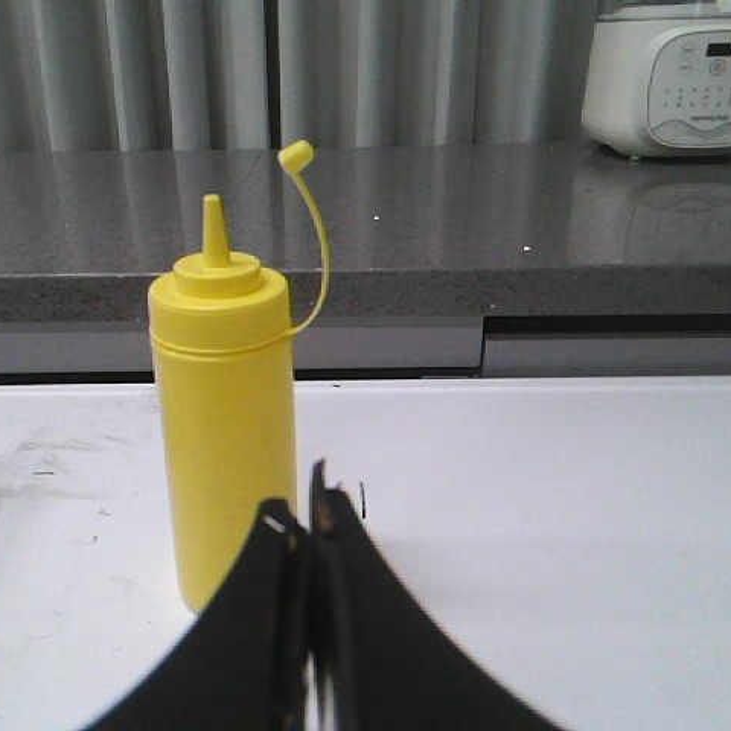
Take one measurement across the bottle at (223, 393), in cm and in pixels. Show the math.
True size ~ 17.5 cm
Edge pixels: (195, 610), (242, 253)
Apparent size = sqrt((242 - 195)**2 + (610 - 253)**2) = 360 px
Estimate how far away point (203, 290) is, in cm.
30.6
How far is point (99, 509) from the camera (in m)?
0.452
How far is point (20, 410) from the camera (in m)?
0.574
